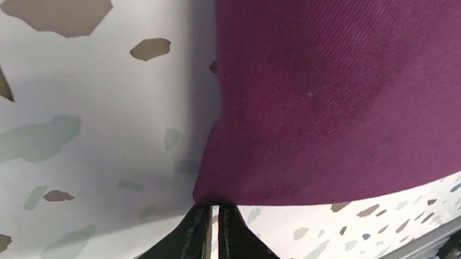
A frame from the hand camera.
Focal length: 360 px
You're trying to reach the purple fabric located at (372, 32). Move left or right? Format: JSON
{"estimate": "right"}

